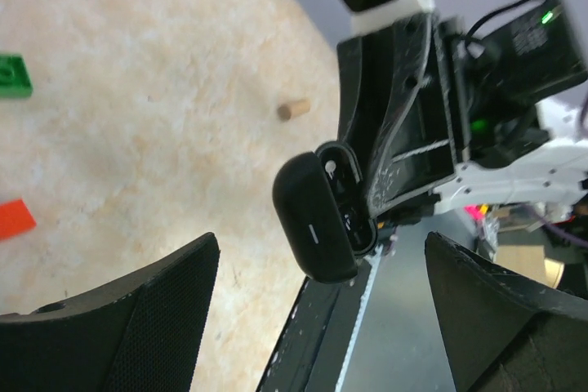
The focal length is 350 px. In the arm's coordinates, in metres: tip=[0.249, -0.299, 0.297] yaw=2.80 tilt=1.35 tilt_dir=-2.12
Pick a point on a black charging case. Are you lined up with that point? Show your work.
Black charging case: at (317, 217)
Spot straight below the gripper: (299, 248)
Offset right in the image ≈ 0.002 m
Offset up in the image ≈ 0.012 m
Image right, in the arm's axes = (cos(yaw), sin(yaw)) = (cos(2.80), sin(2.80)) = (-0.942, 0.335)
Image up, in the arm's axes = (-sin(yaw), cos(yaw)) = (-0.335, -0.942)
Move = offset right × image right + offset up × image up = 0.002 × (-0.942, 0.335) + 0.012 × (-0.335, -0.942) = (-0.006, -0.011) m
New position = tip + move = (0.249, -0.299) + (-0.006, -0.011) = (0.243, -0.310) m
Distance to move = √((-0.006)² + (-0.011)²) = 0.013 m
Lined up (within 0.02 m)? 0.013 < 0.02, so yes
